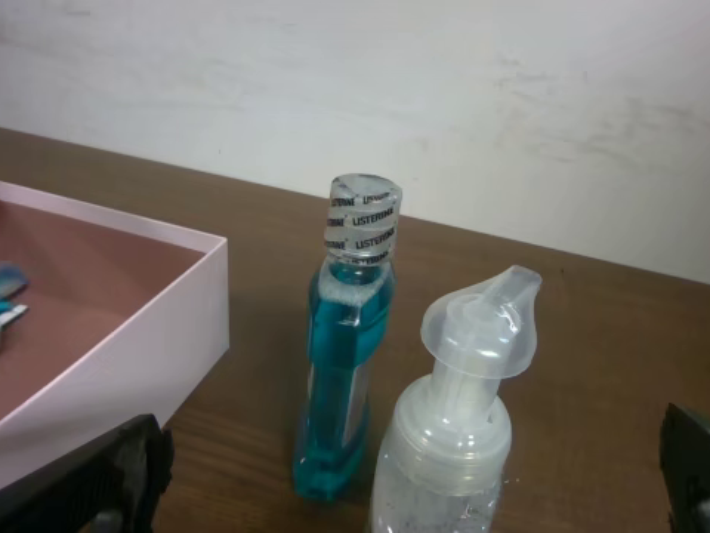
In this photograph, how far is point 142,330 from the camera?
252mm

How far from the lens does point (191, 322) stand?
11.94 inches

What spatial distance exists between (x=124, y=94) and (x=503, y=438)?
0.66 m

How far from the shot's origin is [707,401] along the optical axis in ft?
1.23

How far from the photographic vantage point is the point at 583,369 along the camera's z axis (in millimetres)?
392

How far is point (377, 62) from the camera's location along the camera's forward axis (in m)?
0.54

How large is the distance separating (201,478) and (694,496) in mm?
254

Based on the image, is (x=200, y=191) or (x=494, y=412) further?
(x=200, y=191)

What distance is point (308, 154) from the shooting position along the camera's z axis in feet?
2.03

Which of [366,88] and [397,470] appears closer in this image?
[397,470]

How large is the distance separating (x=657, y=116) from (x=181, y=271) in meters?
0.50

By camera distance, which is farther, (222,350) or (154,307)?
(222,350)

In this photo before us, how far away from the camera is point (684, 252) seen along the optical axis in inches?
21.66

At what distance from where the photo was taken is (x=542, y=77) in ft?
1.66

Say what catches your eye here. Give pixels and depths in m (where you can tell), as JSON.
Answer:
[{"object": "clear pump bottle", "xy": [457, 415]}, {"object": "container wall", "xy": [148, 341], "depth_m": 0.259}, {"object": "mouthwash bottle", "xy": [346, 356], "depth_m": 0.212}]

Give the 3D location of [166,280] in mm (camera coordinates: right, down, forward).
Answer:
(-133, 10, 353)

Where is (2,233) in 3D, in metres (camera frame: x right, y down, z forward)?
(-0.254, -0.024, 0.366)

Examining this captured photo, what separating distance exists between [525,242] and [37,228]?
0.50 metres
